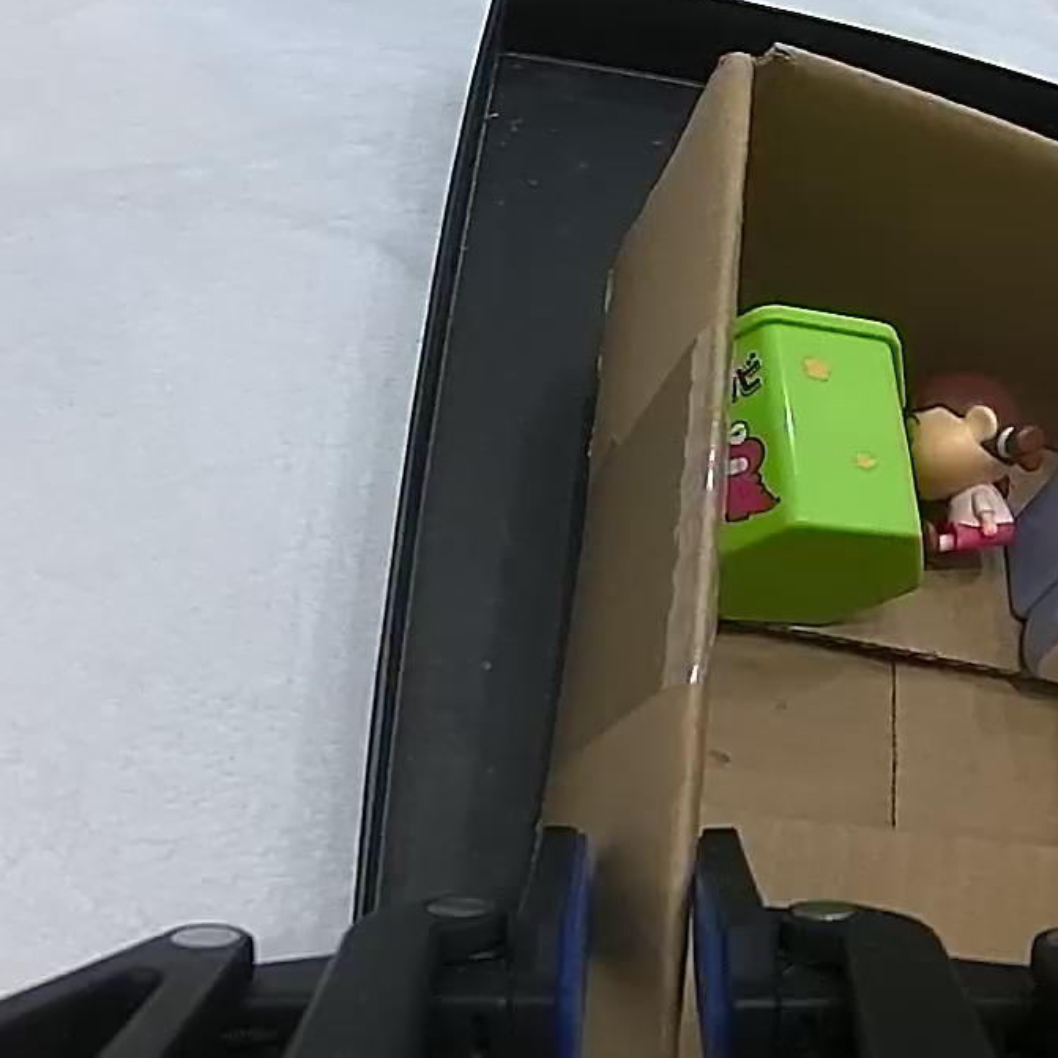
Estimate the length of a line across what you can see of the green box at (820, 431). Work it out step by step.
Real size: about 6.4 cm
Opposite edges: (820, 312), (820, 622)
Apparent size = 622 - 312 = 310 px
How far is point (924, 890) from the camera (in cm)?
23.7
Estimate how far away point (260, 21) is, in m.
0.321
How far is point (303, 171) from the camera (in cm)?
29.8
